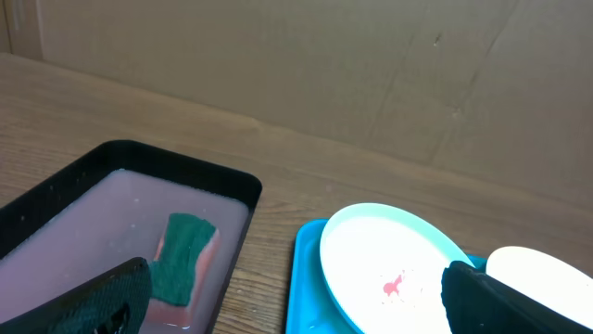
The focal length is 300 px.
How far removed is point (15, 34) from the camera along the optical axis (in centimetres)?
55.8

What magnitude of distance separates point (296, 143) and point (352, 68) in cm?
17.4

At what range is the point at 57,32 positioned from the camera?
55.3cm

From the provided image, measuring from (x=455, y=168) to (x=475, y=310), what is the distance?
0.644 meters

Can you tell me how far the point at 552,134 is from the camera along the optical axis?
1.980 feet

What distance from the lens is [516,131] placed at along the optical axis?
604 millimetres

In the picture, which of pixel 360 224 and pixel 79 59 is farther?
pixel 79 59

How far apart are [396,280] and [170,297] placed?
22.1 cm

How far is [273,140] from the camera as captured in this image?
0.549 metres

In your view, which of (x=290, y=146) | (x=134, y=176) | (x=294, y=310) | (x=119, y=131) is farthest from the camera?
(x=290, y=146)

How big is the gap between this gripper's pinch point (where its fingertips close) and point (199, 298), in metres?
0.192

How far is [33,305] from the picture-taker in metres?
0.214

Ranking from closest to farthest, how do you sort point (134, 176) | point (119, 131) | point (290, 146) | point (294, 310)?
point (294, 310) → point (134, 176) → point (119, 131) → point (290, 146)

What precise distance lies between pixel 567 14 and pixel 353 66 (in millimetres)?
364

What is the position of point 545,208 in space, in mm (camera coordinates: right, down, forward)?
(516, 83, 619)

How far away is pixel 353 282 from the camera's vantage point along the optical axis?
0.985 ft

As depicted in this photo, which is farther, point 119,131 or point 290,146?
point 290,146

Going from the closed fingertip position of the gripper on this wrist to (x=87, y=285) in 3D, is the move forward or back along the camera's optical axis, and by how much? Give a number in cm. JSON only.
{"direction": "back", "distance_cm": 2.2}

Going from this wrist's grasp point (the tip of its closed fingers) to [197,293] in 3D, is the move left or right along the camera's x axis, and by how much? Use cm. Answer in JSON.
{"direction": "left", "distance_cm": 8.0}

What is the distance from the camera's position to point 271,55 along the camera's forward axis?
55.6 centimetres

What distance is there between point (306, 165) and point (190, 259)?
0.933 ft

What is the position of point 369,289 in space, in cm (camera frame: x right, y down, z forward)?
(7.2, 12.0, 29.9)

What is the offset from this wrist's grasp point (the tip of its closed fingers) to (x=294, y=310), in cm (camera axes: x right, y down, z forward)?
(-0.2, 9.1, 16.8)

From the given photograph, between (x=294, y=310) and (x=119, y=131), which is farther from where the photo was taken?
(x=119, y=131)

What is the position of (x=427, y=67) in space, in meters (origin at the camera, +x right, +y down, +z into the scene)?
(0.241, -0.186, 0.554)

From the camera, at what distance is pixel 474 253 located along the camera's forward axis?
0.417m

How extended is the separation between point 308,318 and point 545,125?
0.628 metres
